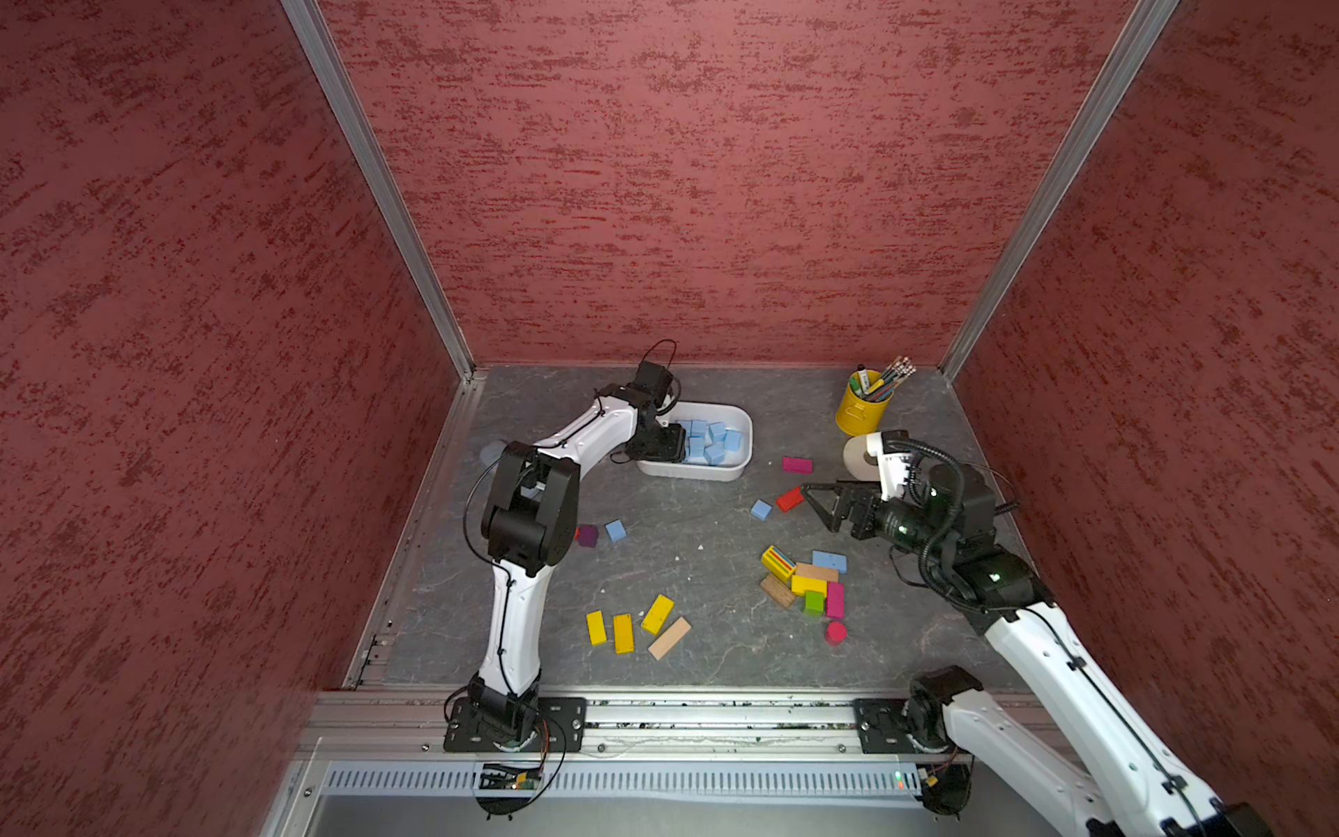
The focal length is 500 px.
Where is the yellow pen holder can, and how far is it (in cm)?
(867, 397), 105.0 cm
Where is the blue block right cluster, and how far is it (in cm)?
(821, 559), 92.3 cm
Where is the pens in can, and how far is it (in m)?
(873, 386), 1.026 m
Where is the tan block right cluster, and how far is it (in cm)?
(816, 573), 90.3 cm
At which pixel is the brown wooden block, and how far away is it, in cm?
(773, 585), 88.4 cm
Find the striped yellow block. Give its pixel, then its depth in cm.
(773, 558), 90.2 cm
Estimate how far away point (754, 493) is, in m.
1.012
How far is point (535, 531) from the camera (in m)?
0.569
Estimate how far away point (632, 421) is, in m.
0.730
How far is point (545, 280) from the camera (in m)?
1.068
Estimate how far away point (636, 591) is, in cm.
89.0
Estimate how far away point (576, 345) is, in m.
1.210
